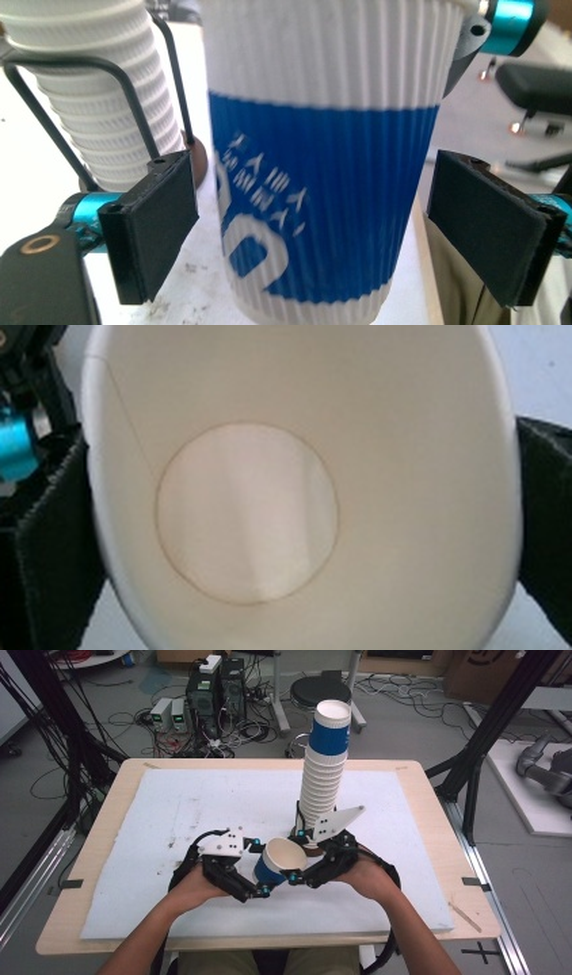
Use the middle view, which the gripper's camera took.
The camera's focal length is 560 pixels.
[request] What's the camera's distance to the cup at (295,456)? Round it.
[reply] 0.16 m
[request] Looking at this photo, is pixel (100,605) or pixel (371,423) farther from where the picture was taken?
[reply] Pixel (100,605)
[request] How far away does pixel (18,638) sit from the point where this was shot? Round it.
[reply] 0.07 m
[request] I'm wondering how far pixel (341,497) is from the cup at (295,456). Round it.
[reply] 0.02 m
